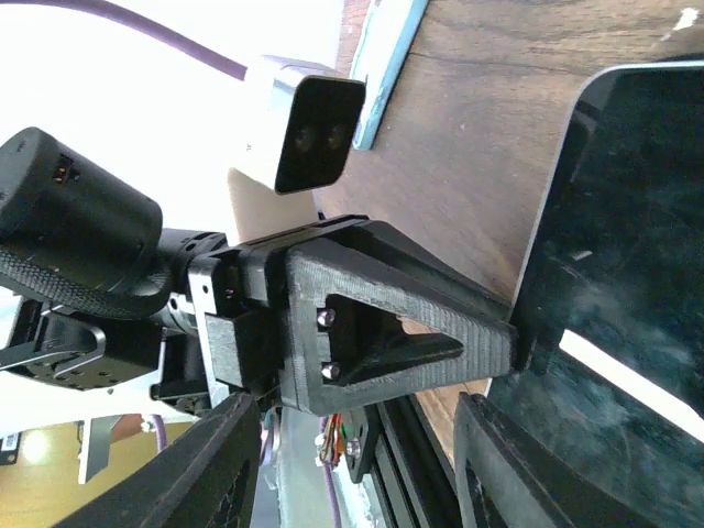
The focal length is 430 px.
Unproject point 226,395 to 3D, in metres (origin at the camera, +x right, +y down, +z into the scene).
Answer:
(-0.045, 0.048, 0.156)

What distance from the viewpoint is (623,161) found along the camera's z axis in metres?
0.106

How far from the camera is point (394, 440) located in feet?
0.912

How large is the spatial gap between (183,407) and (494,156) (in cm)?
29.9

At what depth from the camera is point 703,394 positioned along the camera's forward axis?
0.293 feet

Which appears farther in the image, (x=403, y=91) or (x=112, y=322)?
(x=403, y=91)

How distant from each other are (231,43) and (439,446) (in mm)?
518

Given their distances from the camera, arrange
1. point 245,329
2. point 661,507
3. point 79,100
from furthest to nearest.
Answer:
point 79,100, point 245,329, point 661,507

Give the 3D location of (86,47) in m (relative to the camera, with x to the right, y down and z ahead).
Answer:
(-0.311, -0.255, 0.502)

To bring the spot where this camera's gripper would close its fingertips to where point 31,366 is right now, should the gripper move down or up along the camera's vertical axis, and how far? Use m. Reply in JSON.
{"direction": "down", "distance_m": 0.024}

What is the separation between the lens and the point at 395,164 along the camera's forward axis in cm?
30.7

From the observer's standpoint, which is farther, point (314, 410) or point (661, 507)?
point (314, 410)

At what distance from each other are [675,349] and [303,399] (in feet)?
0.383

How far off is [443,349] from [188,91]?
1.725 feet

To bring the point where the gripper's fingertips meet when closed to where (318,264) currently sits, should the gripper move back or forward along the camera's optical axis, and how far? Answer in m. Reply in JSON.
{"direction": "forward", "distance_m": 0.050}

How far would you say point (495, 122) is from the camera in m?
0.190

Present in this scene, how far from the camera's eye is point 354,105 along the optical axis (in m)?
0.161

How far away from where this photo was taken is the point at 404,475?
0.262m

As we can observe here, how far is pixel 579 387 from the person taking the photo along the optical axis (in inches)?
4.64

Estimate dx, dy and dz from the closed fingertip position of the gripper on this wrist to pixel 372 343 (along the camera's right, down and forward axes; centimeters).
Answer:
(0.8, -0.1, 8.5)

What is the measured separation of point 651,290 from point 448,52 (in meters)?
0.184

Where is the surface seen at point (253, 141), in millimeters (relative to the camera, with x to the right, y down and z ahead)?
(-33, -42, 147)

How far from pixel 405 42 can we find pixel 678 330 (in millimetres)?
252

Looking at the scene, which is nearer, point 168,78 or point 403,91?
point 403,91

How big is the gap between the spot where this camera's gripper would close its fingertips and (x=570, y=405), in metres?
0.066

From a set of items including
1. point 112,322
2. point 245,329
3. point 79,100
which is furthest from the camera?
point 79,100

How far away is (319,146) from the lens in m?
0.156
